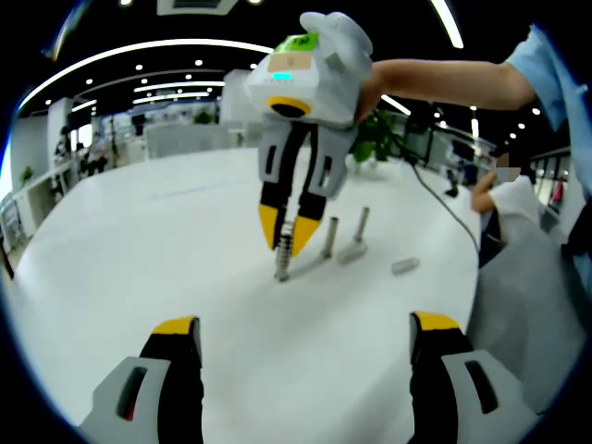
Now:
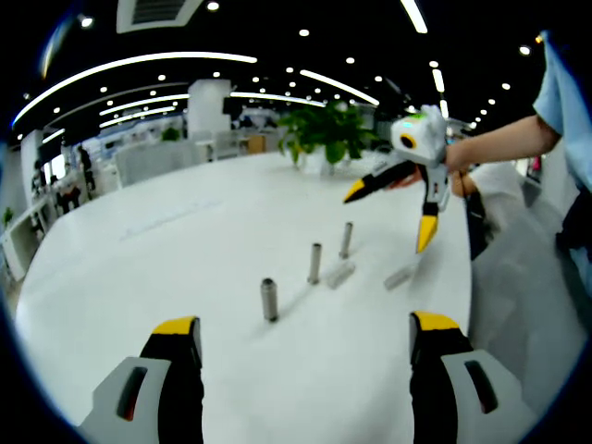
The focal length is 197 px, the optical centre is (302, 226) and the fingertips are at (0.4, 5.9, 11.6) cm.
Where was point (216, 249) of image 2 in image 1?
[238, 219]
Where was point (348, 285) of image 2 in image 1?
[358, 264]
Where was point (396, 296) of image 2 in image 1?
[402, 282]
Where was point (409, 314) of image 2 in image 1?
[409, 313]
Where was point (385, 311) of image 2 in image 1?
[390, 295]
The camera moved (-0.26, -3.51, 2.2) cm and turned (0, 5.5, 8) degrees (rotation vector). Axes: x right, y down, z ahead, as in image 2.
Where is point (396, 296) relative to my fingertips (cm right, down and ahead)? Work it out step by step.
In image 1: (402, 282)
Lens distortion: too large to triangulate
Depth by eye ≈ 22.7 cm
Right of the camera ≈ 12.4 cm
Down from the camera ≈ 9.2 cm
Offset = (right, down, depth) - fingertips = (12.4, 9.2, 22.7) - (0.4, 5.9, 11.6) = (12.0, 3.3, 11.1) cm
Between the fingers? no
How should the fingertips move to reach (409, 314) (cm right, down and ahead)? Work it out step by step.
In image 1: (409, 313)
Lens distortion: too large to triangulate
Depth by eye ≈ 20.0 cm
Right of the camera ≈ 13.2 cm
Down from the camera ≈ 10.8 cm
Offset = (right, down, depth) - fingertips = (13.2, 10.8, 20.0) - (0.4, 5.9, 11.6) = (12.8, 4.9, 8.4) cm
Between the fingers? no
